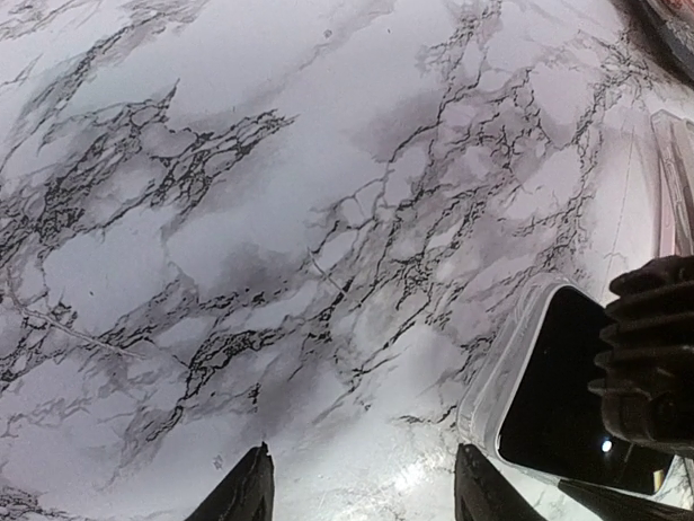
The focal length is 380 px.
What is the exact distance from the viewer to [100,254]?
13.1cm

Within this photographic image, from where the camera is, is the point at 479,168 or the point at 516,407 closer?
the point at 516,407

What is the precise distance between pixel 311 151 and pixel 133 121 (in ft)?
0.269

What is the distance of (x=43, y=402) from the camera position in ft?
0.378

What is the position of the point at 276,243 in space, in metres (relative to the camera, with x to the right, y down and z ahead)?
(-0.027, -0.007, 0.147)

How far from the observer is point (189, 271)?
0.453 ft

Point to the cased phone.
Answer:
(555,385)

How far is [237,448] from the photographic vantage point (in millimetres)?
130

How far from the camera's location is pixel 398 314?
15.2cm

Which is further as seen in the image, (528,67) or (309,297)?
(528,67)

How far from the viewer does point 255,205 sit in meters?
0.148

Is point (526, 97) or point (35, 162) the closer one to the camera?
point (35, 162)

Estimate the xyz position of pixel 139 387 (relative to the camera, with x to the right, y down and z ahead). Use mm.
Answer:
(-80, 48, 126)

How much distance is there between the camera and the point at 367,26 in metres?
0.175

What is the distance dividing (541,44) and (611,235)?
0.134 m

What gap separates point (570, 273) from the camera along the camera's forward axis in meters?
0.174

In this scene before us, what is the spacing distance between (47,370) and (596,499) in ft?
0.723

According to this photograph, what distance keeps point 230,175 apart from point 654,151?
29.0 cm
